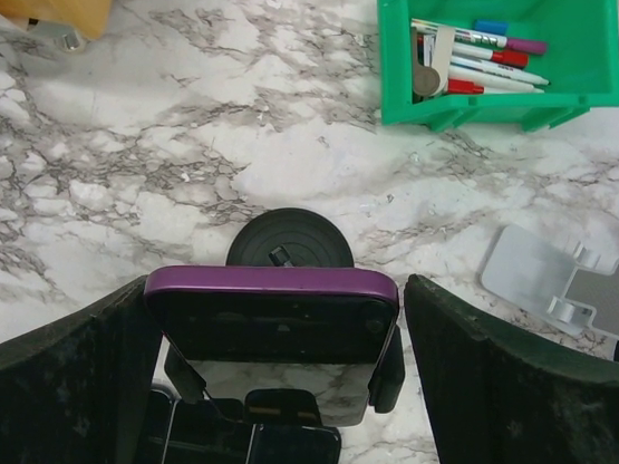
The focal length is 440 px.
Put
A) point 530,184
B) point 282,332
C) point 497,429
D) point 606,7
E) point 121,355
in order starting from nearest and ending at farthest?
point 497,429 → point 121,355 → point 282,332 → point 606,7 → point 530,184

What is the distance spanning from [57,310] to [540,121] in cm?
45.0

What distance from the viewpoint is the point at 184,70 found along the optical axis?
390mm

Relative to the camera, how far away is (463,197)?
411 mm

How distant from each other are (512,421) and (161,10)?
427mm

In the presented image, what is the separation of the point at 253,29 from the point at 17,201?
0.259 metres

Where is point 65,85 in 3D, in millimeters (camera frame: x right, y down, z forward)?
(-217, -130, 378)

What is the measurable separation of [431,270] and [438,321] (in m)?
0.303

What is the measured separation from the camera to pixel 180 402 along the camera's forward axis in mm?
369

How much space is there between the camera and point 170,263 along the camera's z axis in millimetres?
382

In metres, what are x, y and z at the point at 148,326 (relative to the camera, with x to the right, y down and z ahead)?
(-0.049, 0.028, 0.131)

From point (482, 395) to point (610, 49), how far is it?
1.226 feet

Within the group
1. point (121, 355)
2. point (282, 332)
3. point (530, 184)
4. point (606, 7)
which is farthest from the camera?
point (530, 184)

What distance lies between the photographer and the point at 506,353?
81 millimetres

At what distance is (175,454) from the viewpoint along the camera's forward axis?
0.367 m

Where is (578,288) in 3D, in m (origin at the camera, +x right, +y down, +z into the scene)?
(0.225, 0.047, 0.367)

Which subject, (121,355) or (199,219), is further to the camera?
(199,219)

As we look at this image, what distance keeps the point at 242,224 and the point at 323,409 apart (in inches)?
8.94

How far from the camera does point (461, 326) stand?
0.316ft

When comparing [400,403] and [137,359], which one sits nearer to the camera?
[137,359]

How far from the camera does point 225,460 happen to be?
371mm

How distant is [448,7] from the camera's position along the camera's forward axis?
39.1 cm
